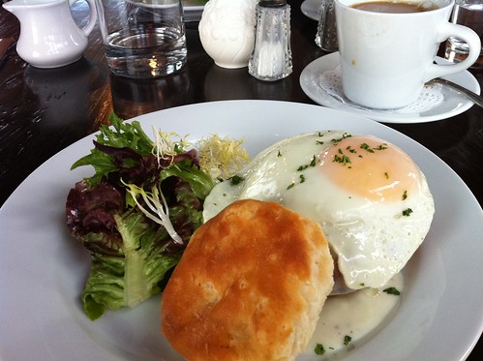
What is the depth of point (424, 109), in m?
0.395
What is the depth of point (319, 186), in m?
0.258
